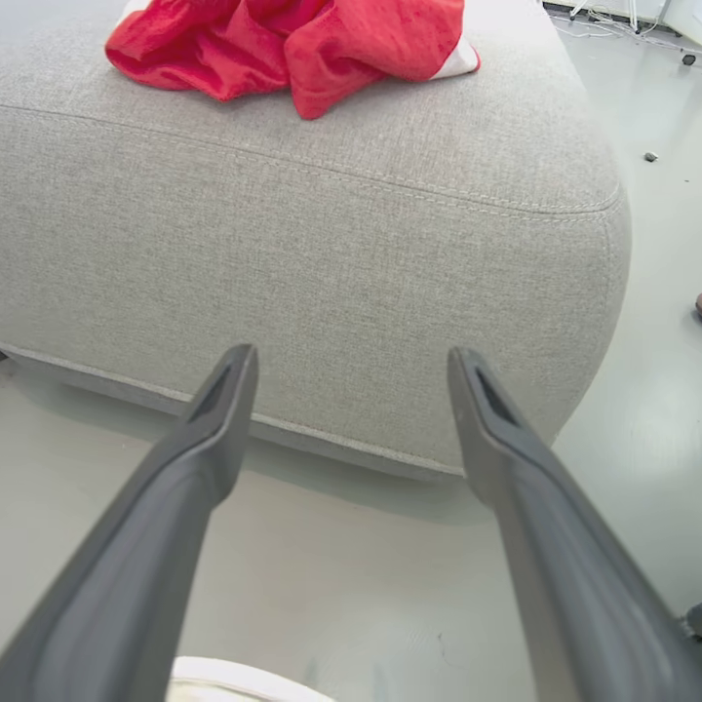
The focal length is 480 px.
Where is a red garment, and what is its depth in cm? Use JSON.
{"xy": [223, 47], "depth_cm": 28.4}
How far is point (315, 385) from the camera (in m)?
0.346
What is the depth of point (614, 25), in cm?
310.4
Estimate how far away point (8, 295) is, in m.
0.369
